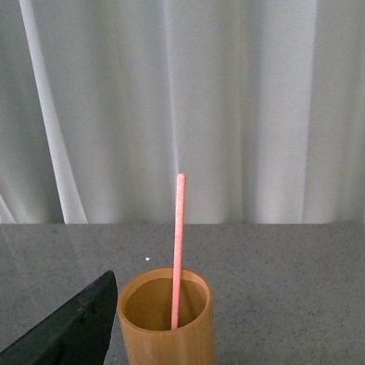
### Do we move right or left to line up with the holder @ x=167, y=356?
left

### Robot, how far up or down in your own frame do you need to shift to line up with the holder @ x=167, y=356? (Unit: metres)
down by 0.189 m

